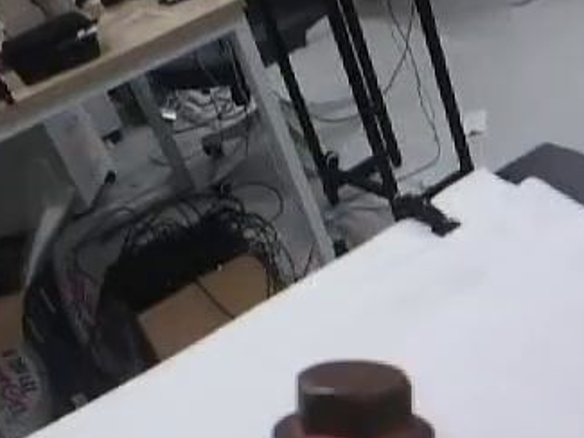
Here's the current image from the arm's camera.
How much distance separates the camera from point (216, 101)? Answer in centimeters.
310.4 centimeters.

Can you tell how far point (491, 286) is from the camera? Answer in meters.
0.650 meters.

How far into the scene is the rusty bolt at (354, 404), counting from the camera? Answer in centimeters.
10.8 centimeters.

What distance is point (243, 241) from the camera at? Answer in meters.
2.077 meters.

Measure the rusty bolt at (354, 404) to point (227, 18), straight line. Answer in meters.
1.671 meters.

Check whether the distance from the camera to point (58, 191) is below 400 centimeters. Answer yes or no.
Yes.

